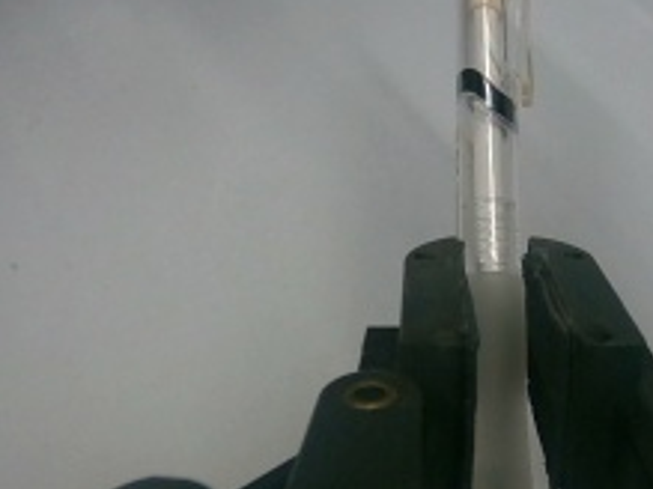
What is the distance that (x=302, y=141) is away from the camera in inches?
7.58

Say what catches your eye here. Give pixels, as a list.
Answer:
- clear click pen [490,90]

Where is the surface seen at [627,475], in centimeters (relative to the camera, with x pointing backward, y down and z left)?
(-6.7, 2.6, -3.3)

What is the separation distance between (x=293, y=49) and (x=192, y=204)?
0.061 metres

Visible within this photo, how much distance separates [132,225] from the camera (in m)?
0.188

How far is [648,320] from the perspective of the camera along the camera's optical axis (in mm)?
149

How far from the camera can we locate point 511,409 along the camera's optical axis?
8.4 centimetres

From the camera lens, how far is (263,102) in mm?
202

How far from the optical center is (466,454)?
0.075 metres

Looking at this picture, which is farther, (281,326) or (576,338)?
(281,326)

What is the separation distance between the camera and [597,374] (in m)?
0.069

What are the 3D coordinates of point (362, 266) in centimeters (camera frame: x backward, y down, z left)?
(-16.9, 0.6, -1.0)

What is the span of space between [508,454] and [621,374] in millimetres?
21

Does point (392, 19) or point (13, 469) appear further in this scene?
point (392, 19)

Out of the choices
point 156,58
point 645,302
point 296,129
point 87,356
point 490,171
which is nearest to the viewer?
point 490,171

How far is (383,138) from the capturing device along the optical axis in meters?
0.188

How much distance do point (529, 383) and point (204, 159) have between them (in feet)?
0.437
